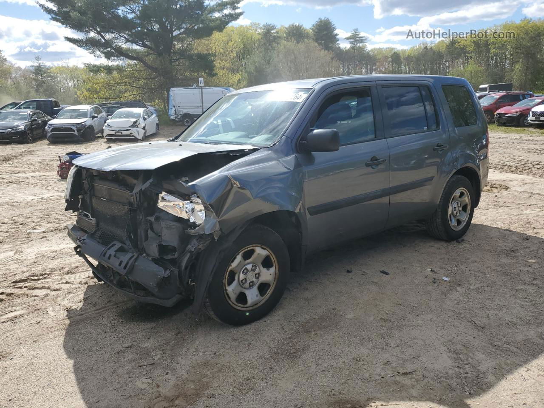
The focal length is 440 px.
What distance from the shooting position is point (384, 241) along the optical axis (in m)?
5.59

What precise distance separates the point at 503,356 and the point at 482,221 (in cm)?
377

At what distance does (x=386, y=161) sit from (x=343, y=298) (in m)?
1.42

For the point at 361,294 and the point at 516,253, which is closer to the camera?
the point at 361,294

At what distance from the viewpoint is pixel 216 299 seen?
326cm

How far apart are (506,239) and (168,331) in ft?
14.3

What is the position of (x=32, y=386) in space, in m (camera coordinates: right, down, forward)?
(-1.54, 1.18, 2.85)

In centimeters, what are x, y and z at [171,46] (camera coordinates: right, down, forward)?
(-798, -1253, 3509)

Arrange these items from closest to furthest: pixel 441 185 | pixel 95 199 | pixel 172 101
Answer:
pixel 95 199
pixel 441 185
pixel 172 101

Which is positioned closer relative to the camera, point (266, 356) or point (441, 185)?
point (266, 356)

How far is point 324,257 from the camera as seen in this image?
5039 mm

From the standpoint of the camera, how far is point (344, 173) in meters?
4.02

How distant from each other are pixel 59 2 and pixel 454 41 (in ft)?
178

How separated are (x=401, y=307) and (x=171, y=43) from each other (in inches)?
1385

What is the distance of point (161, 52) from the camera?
35406 millimetres

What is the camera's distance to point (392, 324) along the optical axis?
11.6 ft

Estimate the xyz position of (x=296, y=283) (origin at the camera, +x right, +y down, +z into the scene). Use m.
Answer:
(0.25, 0.78, 4.37)

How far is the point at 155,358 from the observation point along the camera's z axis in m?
3.15

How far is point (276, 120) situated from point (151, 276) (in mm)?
1789

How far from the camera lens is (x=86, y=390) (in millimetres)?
2803

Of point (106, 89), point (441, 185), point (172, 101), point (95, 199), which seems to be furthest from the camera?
point (106, 89)

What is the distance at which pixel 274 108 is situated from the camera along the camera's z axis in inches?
164
